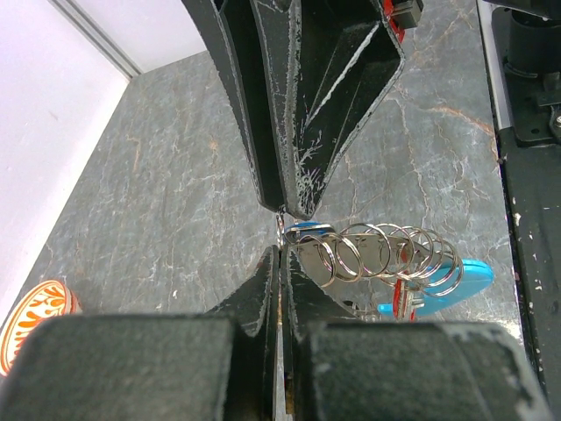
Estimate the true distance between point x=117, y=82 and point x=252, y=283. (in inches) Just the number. 33.9
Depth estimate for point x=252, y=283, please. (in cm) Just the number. 10.3
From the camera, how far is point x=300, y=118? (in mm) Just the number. 126
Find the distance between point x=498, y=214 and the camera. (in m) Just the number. 0.295
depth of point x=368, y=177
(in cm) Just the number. 37.2
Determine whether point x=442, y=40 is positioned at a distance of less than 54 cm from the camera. Yes.
